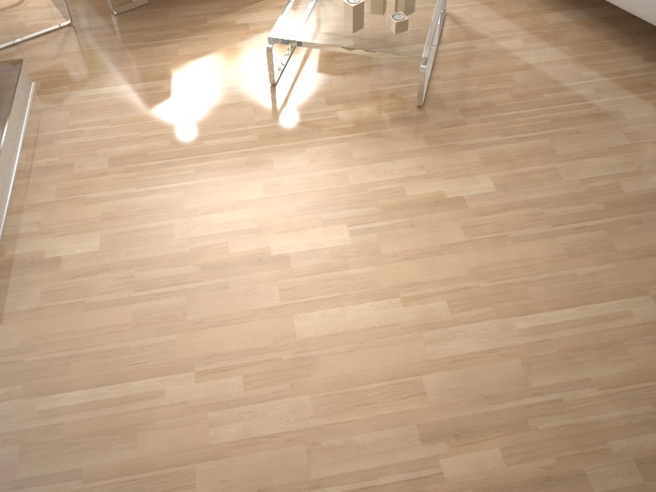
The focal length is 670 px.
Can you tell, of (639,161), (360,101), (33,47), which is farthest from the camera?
(33,47)

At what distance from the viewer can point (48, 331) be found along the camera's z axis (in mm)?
2227

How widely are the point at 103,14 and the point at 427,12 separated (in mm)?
1723

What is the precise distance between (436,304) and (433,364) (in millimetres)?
217

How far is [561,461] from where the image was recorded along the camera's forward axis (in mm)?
1959

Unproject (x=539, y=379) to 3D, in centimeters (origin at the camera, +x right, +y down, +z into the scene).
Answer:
(63, 39, 210)

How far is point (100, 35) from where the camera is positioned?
3264 millimetres

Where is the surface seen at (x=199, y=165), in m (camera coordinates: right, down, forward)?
(-0.52, -0.33, 2.68)

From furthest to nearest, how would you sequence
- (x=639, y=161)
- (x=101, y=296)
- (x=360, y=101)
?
(x=360, y=101)
(x=639, y=161)
(x=101, y=296)

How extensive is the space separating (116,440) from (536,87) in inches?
86.8

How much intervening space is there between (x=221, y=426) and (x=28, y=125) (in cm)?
166

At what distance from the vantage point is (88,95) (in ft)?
9.74

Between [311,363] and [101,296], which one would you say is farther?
[101,296]

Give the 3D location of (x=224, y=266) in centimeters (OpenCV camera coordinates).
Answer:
(-36, 7, 237)

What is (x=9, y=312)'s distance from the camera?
2273 mm

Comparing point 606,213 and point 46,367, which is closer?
point 46,367

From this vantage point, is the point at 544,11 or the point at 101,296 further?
the point at 544,11

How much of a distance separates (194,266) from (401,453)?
36.6 inches

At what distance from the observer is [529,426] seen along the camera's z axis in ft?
6.62

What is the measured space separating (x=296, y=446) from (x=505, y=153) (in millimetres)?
1420

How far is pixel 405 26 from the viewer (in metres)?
2.79

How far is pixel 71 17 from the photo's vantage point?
3306mm

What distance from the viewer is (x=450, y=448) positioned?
1.98 meters
